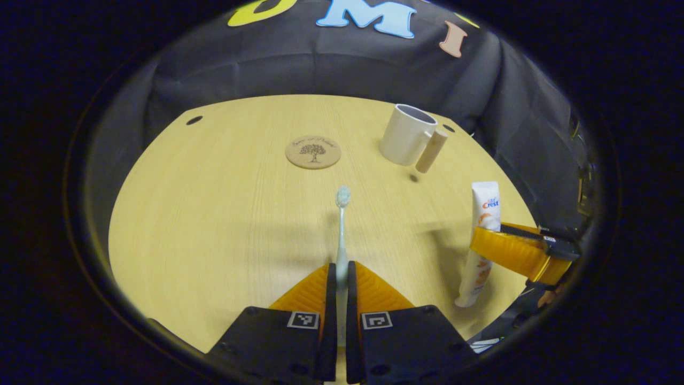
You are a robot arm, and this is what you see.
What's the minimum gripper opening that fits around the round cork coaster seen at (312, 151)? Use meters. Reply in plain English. 0.090 meters or so.
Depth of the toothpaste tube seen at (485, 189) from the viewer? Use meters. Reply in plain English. 0.150 meters, roughly.
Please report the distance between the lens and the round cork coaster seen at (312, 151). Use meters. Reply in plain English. 0.259 meters, roughly.
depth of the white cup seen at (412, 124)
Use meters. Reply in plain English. It's roughly 0.228 meters from the lens.
